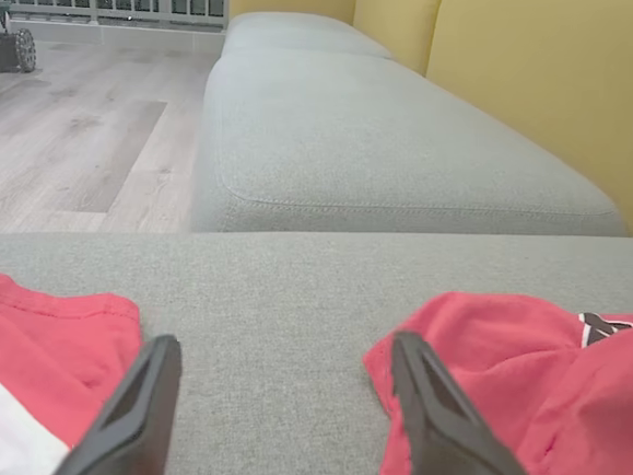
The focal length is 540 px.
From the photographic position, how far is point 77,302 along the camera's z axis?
0.30 meters

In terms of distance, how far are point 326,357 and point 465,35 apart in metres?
1.24

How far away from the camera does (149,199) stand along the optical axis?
4.602 feet

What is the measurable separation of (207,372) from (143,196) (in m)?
1.21

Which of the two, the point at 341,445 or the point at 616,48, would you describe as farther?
the point at 616,48

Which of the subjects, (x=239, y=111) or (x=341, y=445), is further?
(x=239, y=111)

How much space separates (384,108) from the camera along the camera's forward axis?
93.0 centimetres

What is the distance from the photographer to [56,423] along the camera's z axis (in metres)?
0.20

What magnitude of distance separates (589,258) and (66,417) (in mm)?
416

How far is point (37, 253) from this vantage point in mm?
402

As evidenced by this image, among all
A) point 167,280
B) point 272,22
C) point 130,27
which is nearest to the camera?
point 167,280

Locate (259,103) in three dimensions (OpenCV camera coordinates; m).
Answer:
(-0.099, -0.228, 0.922)

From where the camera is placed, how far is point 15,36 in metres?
2.53

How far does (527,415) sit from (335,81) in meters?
0.95

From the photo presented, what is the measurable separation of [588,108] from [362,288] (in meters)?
0.68

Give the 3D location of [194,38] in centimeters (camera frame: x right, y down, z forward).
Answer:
(-79.3, -127.9, 346.7)

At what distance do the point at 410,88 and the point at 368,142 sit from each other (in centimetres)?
44.8

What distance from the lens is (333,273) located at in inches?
15.69

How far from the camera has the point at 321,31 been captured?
1.99 meters

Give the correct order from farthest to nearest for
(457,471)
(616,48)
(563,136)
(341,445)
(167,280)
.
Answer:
(563,136) → (616,48) → (167,280) → (341,445) → (457,471)

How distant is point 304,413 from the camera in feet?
0.87

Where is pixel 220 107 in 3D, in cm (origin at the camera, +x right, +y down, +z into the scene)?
(-17.3, -23.2, 96.2)

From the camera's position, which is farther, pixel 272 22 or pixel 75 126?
pixel 272 22
